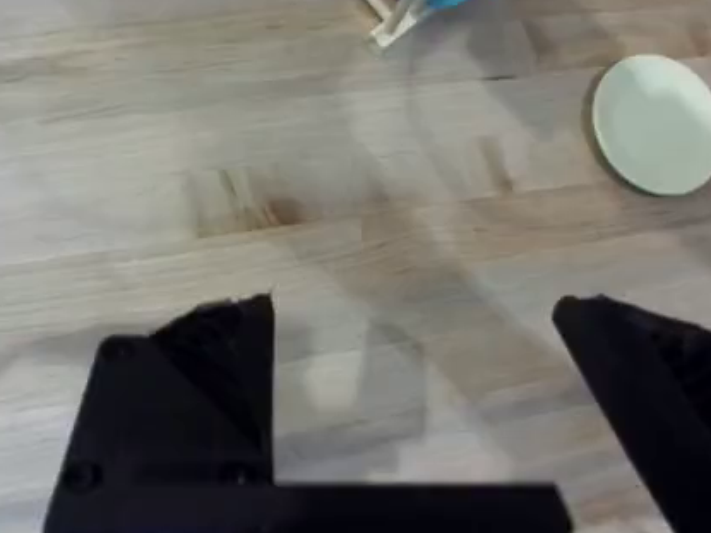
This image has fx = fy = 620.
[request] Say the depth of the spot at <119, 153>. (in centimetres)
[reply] 39.9cm
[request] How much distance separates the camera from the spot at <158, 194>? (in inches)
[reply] 15.9in
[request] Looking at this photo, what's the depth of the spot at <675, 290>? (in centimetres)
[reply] 50.8cm
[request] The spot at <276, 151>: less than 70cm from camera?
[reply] yes
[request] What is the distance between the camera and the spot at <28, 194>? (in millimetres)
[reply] 378mm
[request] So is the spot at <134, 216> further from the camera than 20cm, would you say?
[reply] yes
